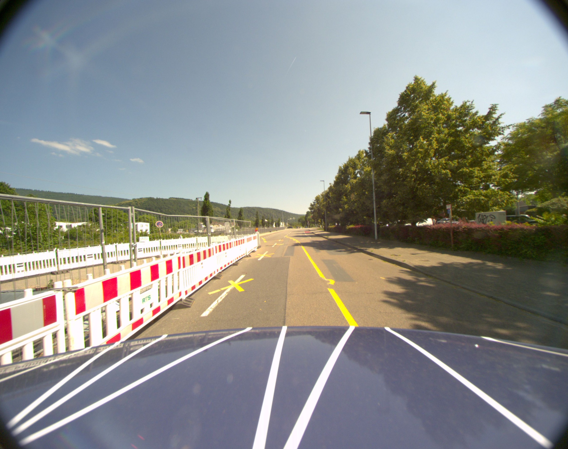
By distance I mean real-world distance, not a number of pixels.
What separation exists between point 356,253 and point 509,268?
587cm

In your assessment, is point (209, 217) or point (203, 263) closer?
point (203, 263)

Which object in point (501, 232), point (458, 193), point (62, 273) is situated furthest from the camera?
point (458, 193)

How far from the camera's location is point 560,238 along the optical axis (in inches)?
209

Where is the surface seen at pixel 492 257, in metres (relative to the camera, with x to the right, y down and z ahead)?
(7.46, 1.09, 7.18)

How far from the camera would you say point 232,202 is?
31709mm

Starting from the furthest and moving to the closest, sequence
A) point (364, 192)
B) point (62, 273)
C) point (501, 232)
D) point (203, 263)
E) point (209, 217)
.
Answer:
point (209, 217) → point (364, 192) → point (62, 273) → point (501, 232) → point (203, 263)

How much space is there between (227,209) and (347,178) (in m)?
18.3

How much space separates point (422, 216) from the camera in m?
12.0

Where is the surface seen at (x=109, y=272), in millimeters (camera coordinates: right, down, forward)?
(-8096, 2106, 9177)

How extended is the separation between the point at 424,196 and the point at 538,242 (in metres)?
6.13

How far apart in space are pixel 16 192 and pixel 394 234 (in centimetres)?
10750

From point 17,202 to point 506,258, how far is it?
110 m

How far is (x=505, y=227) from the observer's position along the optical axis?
7096 mm

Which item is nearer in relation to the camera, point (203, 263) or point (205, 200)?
point (203, 263)

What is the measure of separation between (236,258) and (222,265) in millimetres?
1904

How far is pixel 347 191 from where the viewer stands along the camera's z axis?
2623 centimetres

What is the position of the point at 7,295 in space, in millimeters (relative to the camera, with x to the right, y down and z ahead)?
(-9178, 2264, 6602)

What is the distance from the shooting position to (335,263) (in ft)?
28.1

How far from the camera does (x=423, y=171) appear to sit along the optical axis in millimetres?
11989

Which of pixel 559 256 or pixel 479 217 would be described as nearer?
pixel 559 256

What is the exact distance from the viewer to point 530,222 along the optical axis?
617 centimetres

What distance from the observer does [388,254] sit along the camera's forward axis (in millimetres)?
9835
